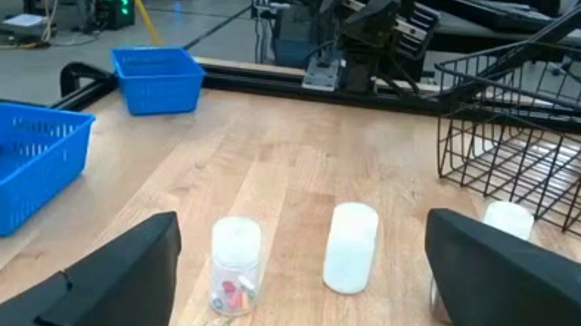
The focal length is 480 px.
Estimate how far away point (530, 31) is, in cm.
110.9
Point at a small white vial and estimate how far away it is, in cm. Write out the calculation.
Pixel: (354, 224)
Edge pixels: (344, 292), (358, 203)
Apparent span = √((358 - 344)² + (292 - 203)²) = 90 px
Real span ≈ 6.6 cm
Distance from the camera = focal length × real span / apparent span = 480 × 6.6 / 90 = 35.2 cm
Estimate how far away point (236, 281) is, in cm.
31.0
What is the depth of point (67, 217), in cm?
41.3
